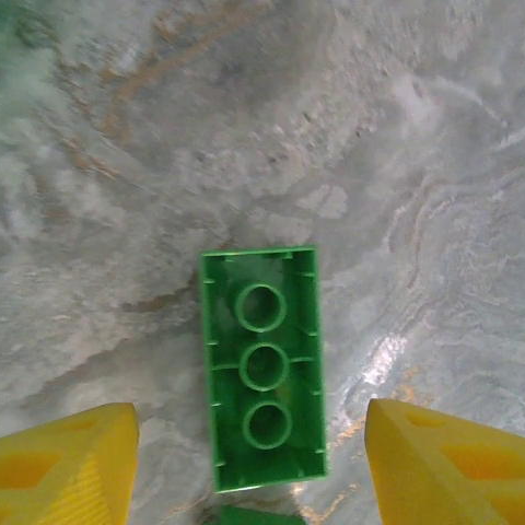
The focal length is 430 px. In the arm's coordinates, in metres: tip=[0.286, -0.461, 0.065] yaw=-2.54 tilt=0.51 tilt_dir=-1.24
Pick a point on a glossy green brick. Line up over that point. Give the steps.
Glossy green brick: pixel (263, 366)
Going straight down, the gripper lands at: (234, 389)
Error right in the picture ≈ 0.008 m
Error up in the picture ≈ 0.007 m
Picture right, in the arm's axes = (cos(yaw), sin(yaw)) = (cos(-2.54), sin(-2.54)) = (-0.824, -0.566)
Picture up, in the arm's axes = (-sin(yaw), cos(yaw)) = (0.566, -0.824)
Move = error right × picture right + error up × picture up = 0.008 × (-0.824, -0.566) + 0.007 × (0.566, -0.824) = (-0.003, -0.010) m
Target = tip + move = (0.286, -0.461) + (-0.003, -0.010) = (0.283, -0.471) m
Distance to move = √((-0.003)² + (-0.010)²) = 0.010 m
Lined up before moving (within 0.02 m)? 0.010 < 0.02, so yes
